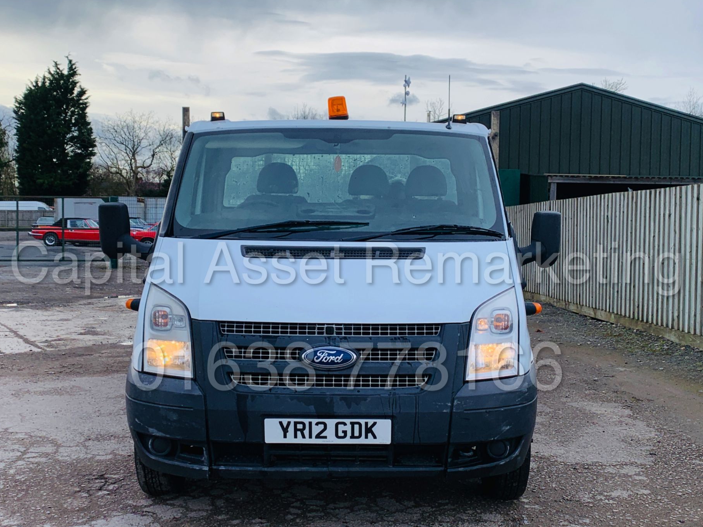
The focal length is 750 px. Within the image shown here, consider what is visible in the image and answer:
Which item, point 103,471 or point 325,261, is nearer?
point 325,261

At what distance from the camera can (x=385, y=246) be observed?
12.9ft

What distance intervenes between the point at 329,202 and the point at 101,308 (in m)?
9.72

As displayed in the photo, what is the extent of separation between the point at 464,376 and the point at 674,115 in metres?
26.3

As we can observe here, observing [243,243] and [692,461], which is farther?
[692,461]

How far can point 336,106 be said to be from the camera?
554cm

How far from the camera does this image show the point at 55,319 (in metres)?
11.6

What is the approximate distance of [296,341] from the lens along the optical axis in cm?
348

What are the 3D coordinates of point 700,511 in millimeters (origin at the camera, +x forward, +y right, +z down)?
(4066, 1879, 1335)

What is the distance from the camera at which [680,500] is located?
13.9 feet

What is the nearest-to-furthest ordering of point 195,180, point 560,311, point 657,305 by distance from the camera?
point 195,180, point 657,305, point 560,311

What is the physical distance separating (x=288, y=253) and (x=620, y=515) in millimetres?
2232

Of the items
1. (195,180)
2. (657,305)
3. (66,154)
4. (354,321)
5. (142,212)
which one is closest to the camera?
(354,321)

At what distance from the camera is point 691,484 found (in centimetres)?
451

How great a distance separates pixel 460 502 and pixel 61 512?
2121 millimetres

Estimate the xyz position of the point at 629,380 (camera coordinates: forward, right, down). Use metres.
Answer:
(7.61, 2.80, 1.18)

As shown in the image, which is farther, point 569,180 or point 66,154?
point 66,154

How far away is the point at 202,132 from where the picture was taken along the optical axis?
4.66 meters

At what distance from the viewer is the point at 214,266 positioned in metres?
3.74

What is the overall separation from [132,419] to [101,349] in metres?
5.76

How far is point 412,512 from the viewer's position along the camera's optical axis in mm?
3991

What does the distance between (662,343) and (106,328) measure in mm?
7520

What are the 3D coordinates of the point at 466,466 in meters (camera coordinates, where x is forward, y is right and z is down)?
(3.57, 0.55, 0.96)
